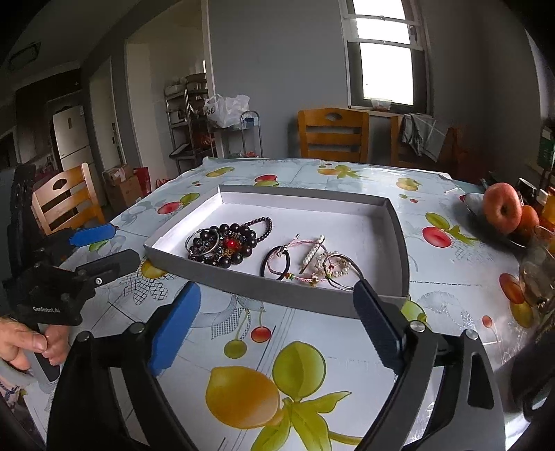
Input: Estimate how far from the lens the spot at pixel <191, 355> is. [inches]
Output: 6.0
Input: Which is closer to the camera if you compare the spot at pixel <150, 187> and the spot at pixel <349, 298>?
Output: spot at pixel <349, 298>
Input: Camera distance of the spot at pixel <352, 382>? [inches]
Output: 4.8
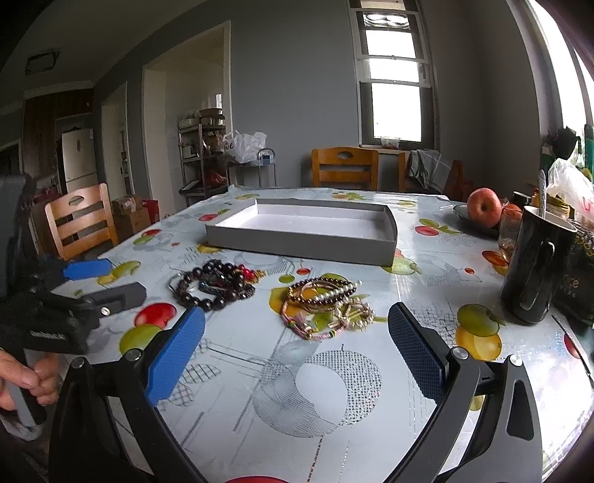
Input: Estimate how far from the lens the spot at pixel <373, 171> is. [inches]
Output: 51.1
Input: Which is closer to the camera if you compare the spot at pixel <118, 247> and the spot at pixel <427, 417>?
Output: spot at pixel <427, 417>
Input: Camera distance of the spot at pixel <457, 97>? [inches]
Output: 37.5
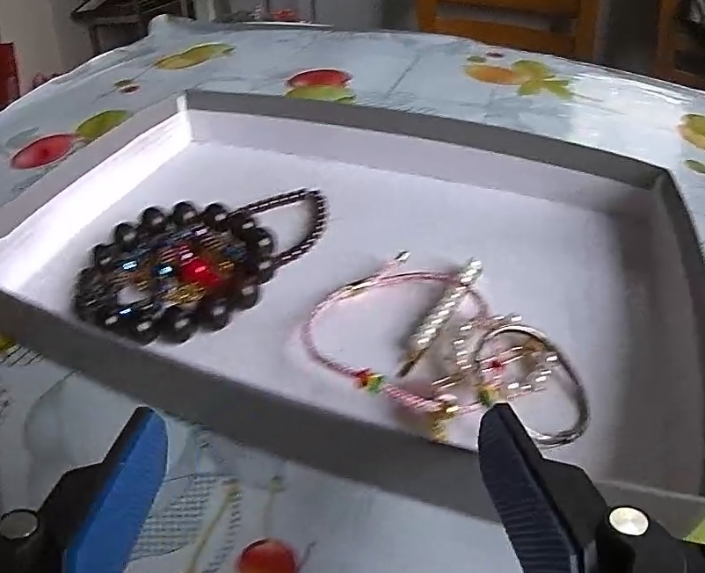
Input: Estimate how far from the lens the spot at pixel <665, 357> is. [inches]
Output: 7.5
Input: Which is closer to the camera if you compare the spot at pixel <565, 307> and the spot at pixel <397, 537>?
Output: spot at pixel <397, 537>
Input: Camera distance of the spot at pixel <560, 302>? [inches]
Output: 8.7
